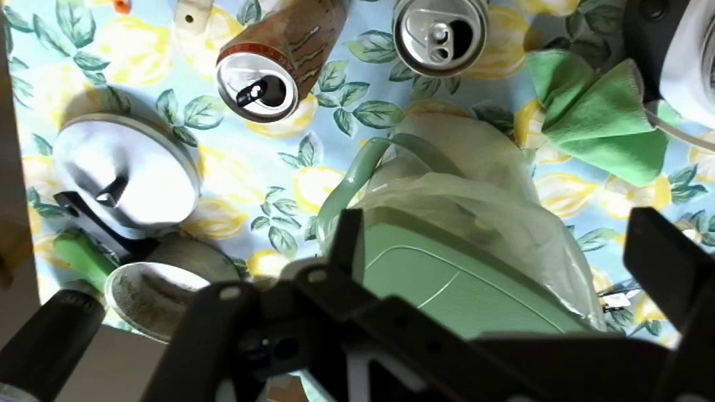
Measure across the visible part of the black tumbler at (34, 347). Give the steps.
Real size ~ 8.7 cm
Opposite edges: (16, 331), (68, 379)
Size in pixels = sqrt((68 - 16)**2 + (379 - 331)**2) = 71 px
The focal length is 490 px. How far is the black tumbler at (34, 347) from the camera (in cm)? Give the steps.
Depth = focal length * real size / size in pixels = 490 * 8.7 / 71 = 60.0 cm
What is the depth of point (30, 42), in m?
0.481
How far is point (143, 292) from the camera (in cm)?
66.7
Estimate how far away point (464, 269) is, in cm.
28.9
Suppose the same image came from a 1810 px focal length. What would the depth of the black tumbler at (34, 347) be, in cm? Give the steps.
Depth = focal length * real size / size in pixels = 1810 * 8.7 / 71 = 221.8 cm
